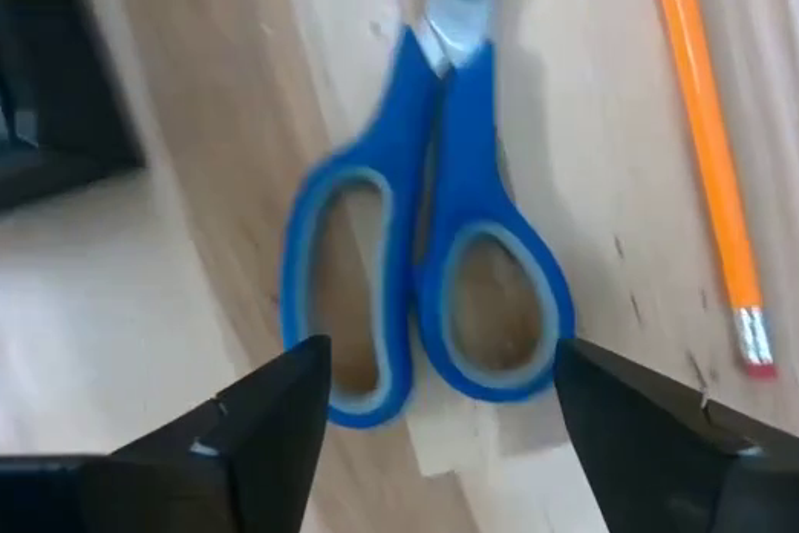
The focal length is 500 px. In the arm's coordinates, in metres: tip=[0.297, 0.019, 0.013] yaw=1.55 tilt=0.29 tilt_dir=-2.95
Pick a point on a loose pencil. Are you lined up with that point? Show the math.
Loose pencil: at (712, 170)
Going straight down, the gripper lands at: (452, 343)
Offset right in the picture ≈ 0.066 m
Offset up in the picture ≈ 0.044 m
Picture right, in the arm's axes = (cos(yaw), sin(yaw)) = (cos(1.55), sin(1.55)) = (0.021, 1.000)
Picture up, in the arm's axes = (-sin(yaw), cos(yaw)) = (-1.000, 0.021)
Move = offset right × picture right + offset up × picture up = 0.066 × (0.021, 1.000) + 0.044 × (-1.000, 0.021) = (-0.043, 0.067) m
Goal = tip + move = (0.297, 0.019) + (-0.043, 0.067) = (0.254, 0.086) m
Length of the move = √((-0.043)² + 0.067²) = 0.080 m
Lined up (within 0.02 m)? 0.080 ≥ 0.02, so no
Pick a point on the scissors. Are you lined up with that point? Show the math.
Scissors: at (421, 271)
Going straight down, the gripper lands at: (452, 343)
Offset right in the picture ≈ -0.008 m
Offset up in the picture ≈ 0.019 m
Picture right, in the arm's axes = (cos(yaw), sin(yaw)) = (cos(1.55), sin(1.55)) = (0.021, 1.000)
Picture up, in the arm's axes = (-sin(yaw), cos(yaw)) = (-1.000, 0.021)
Move = offset right × picture right + offset up × picture up = -0.008 × (0.021, 1.000) + 0.019 × (-1.000, 0.021) = (-0.019, -0.008) m
Goal = tip + move = (0.297, 0.019) + (-0.019, -0.008) = (0.278, 0.011) m
Length of the move = √((-0.019)² + (-0.008)²) = 0.021 m
Lined up (within 0.02 m)? 0.021 ≥ 0.02, so no
